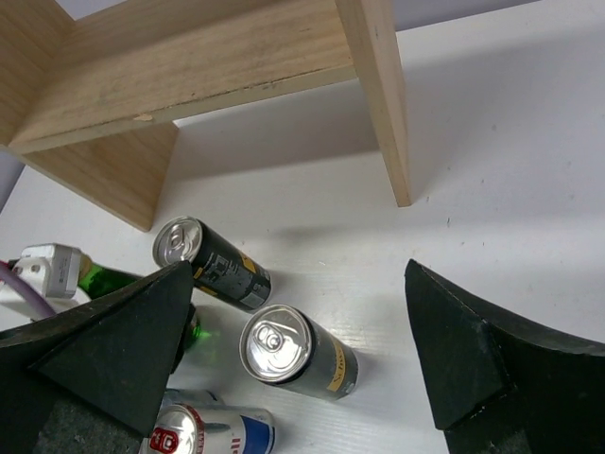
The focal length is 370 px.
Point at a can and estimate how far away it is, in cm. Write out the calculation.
Location: (286, 350)
Opposite edges: (290, 389), (309, 319)
Span in pixels = sqrt((309 - 290)**2 + (389 - 319)**2) = 73 px
Real span ~ 5.0 cm
Depth = focal length * real span / span in pixels = 370 * 5.0 / 73 = 25.3 cm
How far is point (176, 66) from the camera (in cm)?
33.5
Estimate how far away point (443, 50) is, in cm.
51.5
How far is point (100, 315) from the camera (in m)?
0.090
